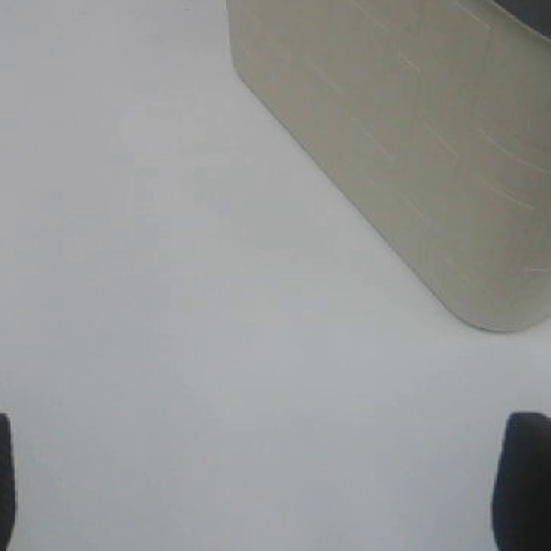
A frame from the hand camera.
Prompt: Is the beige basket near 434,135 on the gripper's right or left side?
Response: Right

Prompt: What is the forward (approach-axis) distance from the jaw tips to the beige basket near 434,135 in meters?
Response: About 0.258 m

